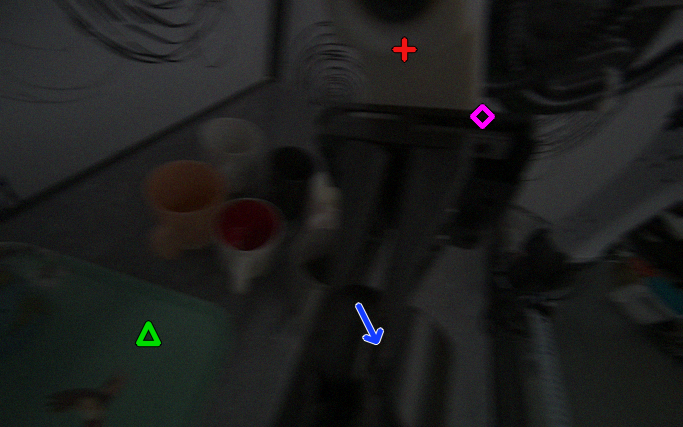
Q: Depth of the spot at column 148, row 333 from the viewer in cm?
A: 28.3 centimetres
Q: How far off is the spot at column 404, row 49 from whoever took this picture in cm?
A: 7.1 centimetres
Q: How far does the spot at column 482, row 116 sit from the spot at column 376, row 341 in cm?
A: 9.5 centimetres
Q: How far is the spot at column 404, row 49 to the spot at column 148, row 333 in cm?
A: 36.9 centimetres
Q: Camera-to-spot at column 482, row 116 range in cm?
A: 10.1 centimetres
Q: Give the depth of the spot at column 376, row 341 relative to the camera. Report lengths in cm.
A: 8.5 centimetres
